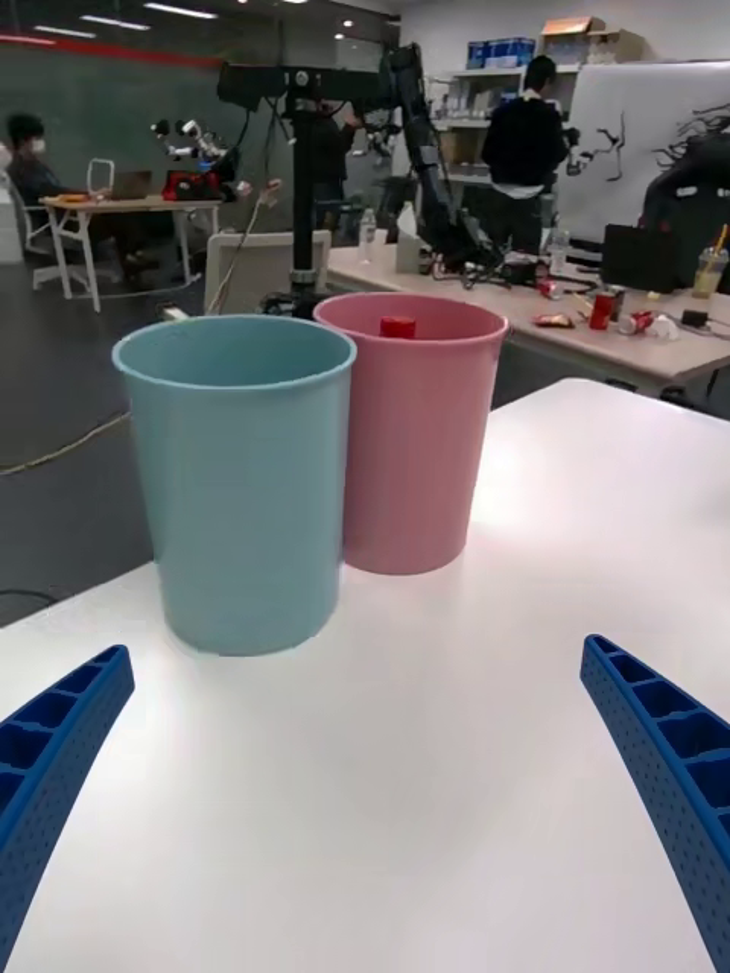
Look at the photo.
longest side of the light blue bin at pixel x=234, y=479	267mm.
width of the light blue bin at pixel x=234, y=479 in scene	143mm.
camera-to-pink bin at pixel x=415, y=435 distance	481mm.
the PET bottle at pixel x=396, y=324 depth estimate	518mm.
